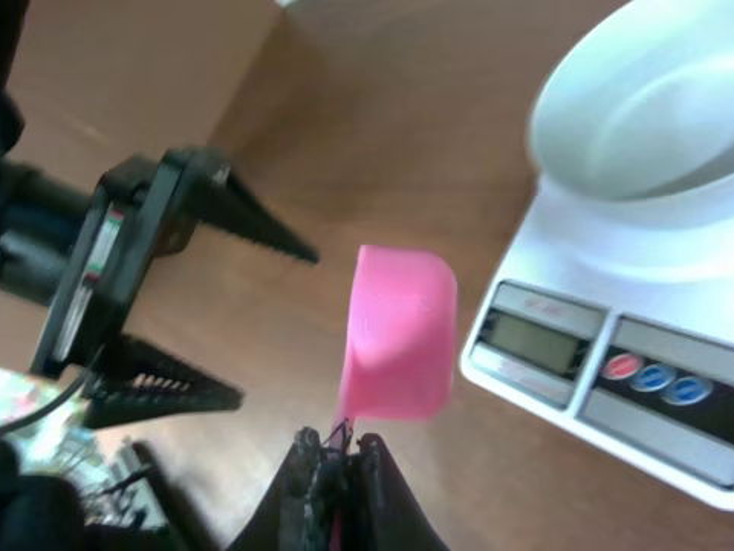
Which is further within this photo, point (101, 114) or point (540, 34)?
point (101, 114)

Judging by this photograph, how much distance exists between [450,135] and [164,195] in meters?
0.296

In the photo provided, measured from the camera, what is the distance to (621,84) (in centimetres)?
26.7

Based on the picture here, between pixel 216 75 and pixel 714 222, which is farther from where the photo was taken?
pixel 216 75

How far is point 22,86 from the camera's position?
28.71 inches

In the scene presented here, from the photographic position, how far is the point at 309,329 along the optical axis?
45.1 cm

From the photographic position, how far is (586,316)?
25.9cm

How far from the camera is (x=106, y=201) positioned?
0.195 meters

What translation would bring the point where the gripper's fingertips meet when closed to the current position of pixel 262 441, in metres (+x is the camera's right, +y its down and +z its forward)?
(-0.087, 0.109, 0.330)

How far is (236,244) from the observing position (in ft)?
2.086

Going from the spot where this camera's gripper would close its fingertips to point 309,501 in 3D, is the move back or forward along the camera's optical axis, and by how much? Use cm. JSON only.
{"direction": "back", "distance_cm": 2.9}

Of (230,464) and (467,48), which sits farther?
(467,48)

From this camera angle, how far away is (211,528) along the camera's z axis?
1.384 ft

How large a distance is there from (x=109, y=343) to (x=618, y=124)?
0.942 ft

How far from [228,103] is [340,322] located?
2.160ft

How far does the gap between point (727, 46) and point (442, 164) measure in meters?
0.214

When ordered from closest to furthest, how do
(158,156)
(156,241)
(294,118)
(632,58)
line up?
(156,241)
(632,58)
(294,118)
(158,156)

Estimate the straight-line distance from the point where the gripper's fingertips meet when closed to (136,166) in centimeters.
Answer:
17.7

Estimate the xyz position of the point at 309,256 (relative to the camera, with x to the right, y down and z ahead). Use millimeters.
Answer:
(-28, -9, 243)

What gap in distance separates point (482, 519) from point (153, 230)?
0.225m

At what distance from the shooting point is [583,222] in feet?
0.867

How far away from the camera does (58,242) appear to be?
0.205 meters

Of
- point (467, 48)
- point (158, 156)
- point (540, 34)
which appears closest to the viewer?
point (540, 34)

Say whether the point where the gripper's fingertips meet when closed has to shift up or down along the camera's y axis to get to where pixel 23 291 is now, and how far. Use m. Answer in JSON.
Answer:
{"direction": "up", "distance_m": 0.028}

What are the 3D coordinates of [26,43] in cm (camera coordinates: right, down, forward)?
(-51.4, -35.0, 72.3)

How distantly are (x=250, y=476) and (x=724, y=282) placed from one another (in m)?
0.362

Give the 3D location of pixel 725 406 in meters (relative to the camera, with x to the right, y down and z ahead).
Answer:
(0.146, 0.053, 0.206)
